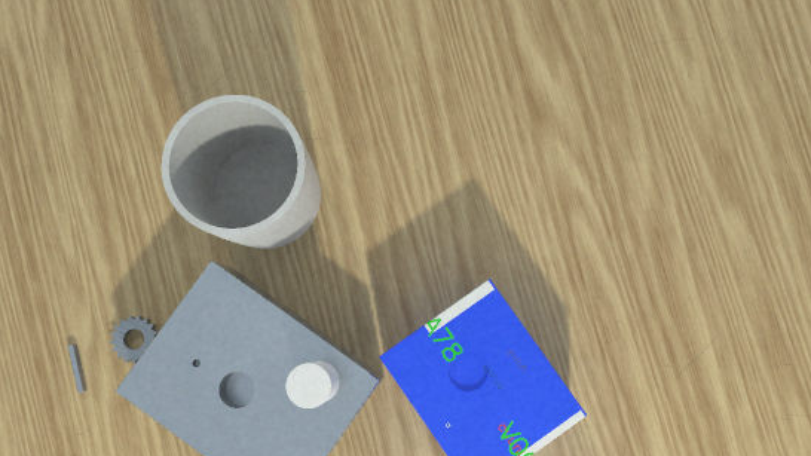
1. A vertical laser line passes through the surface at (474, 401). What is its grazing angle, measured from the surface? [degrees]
90
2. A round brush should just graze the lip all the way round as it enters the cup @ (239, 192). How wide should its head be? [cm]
7
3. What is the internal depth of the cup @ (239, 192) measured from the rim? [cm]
9
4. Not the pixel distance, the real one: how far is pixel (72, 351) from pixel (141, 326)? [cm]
5
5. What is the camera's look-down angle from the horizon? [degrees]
82
